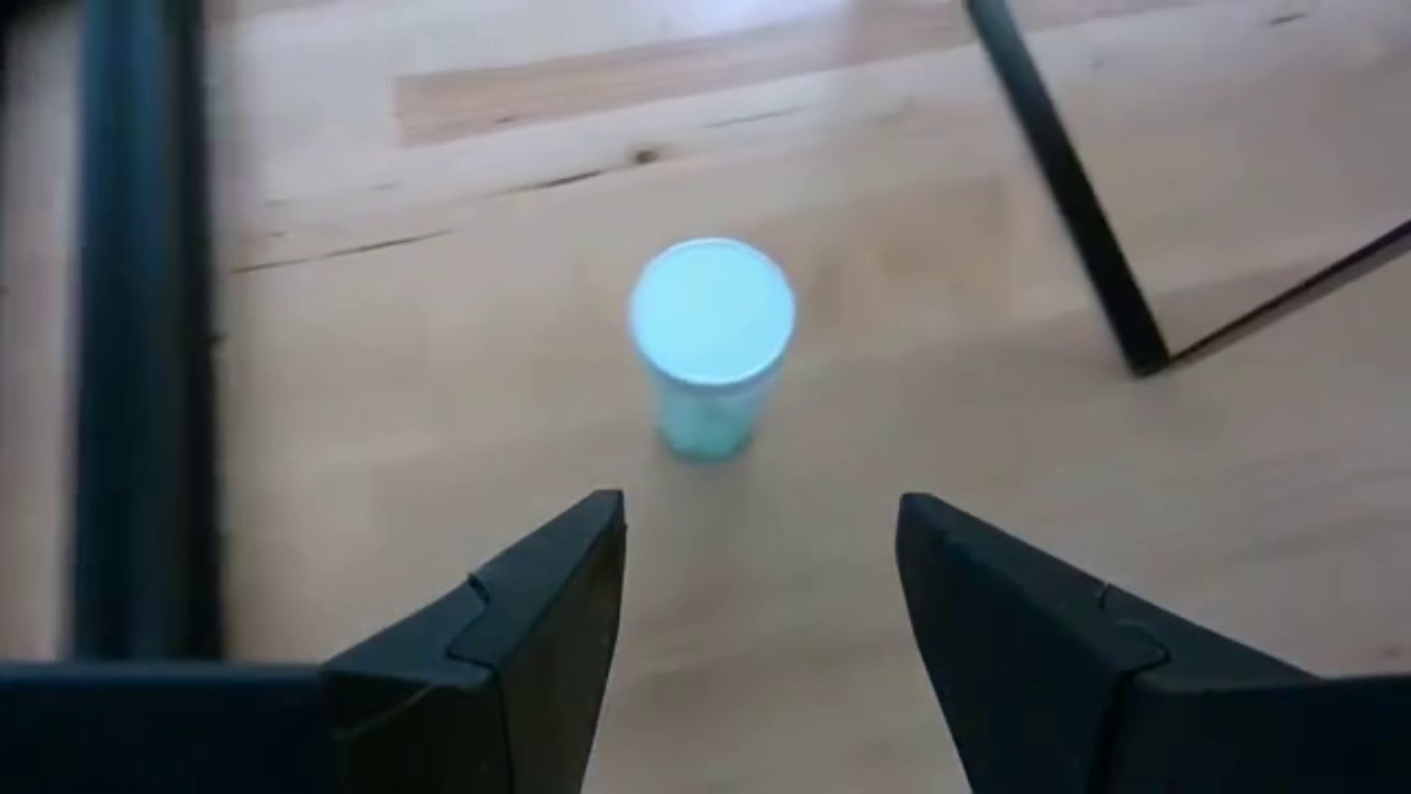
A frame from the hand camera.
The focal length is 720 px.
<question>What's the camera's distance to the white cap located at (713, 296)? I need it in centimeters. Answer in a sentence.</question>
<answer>Relative to the camera, the white cap located at (713, 296) sits at a depth of 11.5 cm.</answer>
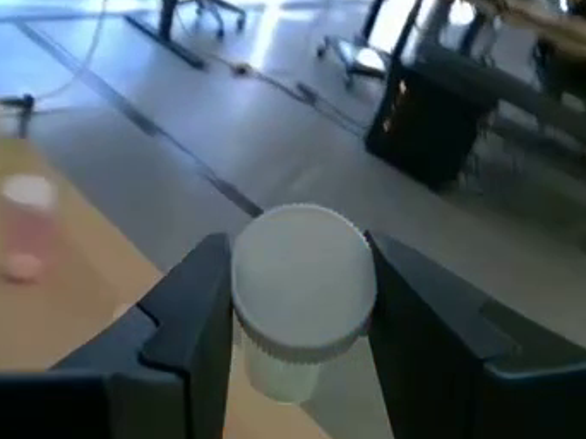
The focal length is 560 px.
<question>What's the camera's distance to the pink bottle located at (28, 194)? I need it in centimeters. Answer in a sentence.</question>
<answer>Relative to the camera, the pink bottle located at (28, 194) sits at a depth of 30.0 cm.</answer>
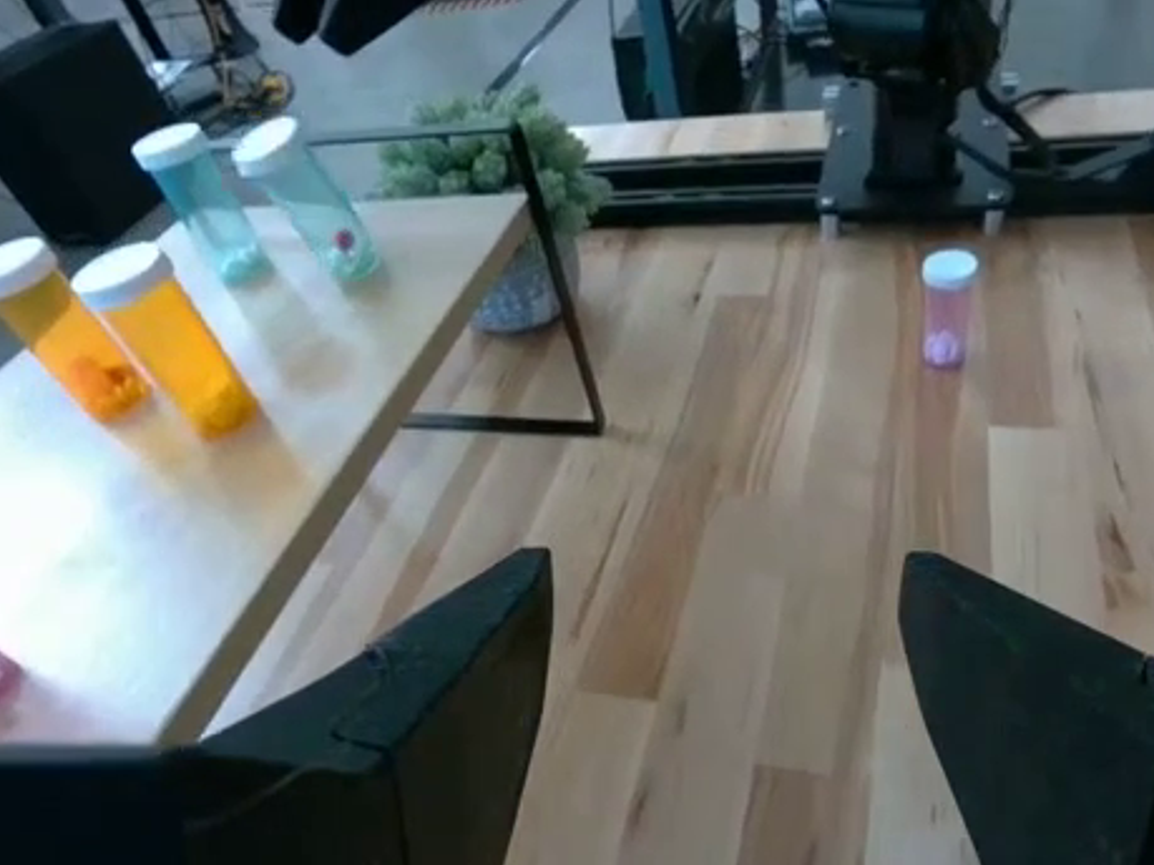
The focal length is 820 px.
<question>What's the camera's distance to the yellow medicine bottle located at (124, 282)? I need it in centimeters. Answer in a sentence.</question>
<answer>Relative to the camera, the yellow medicine bottle located at (124, 282) sits at a depth of 23.6 cm.</answer>
